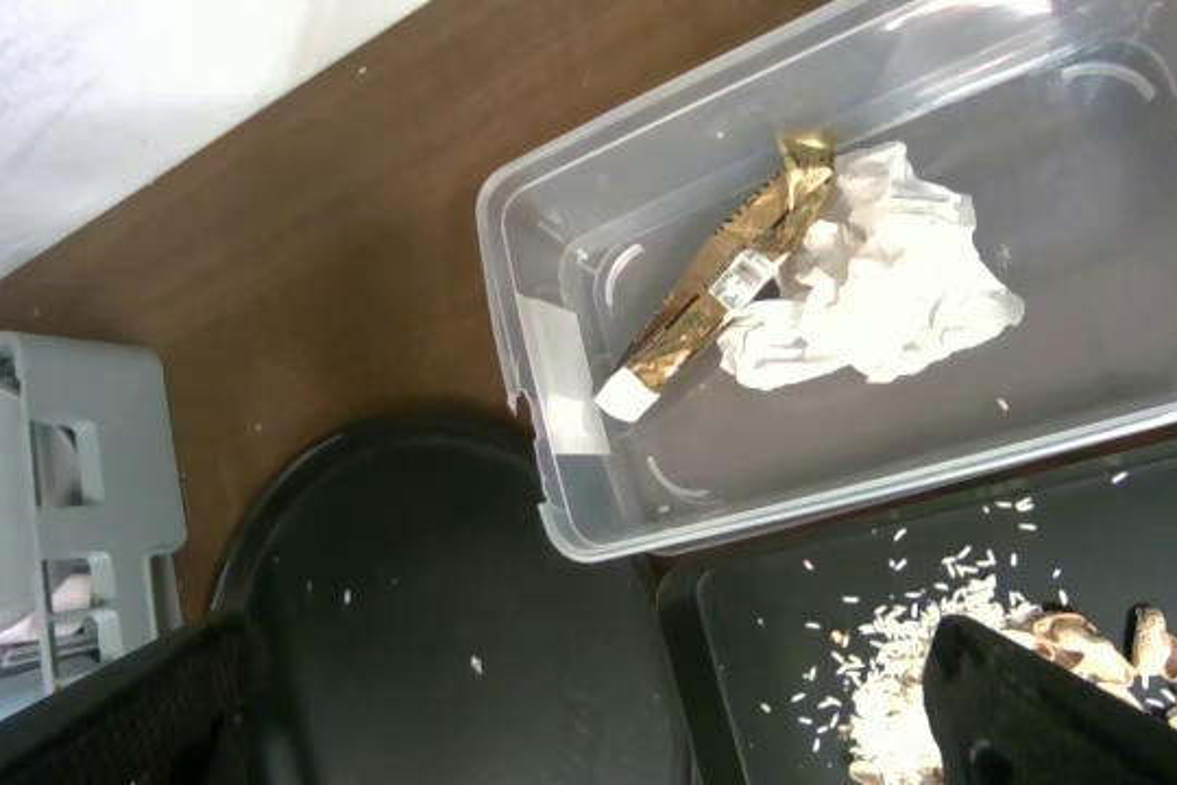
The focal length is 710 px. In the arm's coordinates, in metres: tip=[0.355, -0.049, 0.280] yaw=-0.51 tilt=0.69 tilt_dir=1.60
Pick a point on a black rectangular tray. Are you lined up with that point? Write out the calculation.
Black rectangular tray: pixel (1167, 537)
Going straight down, the gripper lands at: (811, 537)
Error right in the picture: about 0.146 m
Error up in the picture: about 0.004 m
Picture right, in the arm's axes = (cos(yaw), sin(yaw)) = (cos(-0.51), sin(-0.51)) = (0.873, -0.488)
Picture up, in the arm's axes = (-sin(yaw), cos(yaw)) = (0.488, 0.873)
Move = error right * picture right + error up * picture up = 0.146 * (0.873, -0.488) + 0.004 * (0.488, 0.873) = (0.129, -0.068) m
Target = tip + move = (0.355, -0.049) + (0.129, -0.068) = (0.484, -0.117) m
Length of the move = sqrt(0.129^2 + (-0.068)^2) = 0.146 m
Lined up (within 0.02 m)? 0.146 >= 0.02, so no
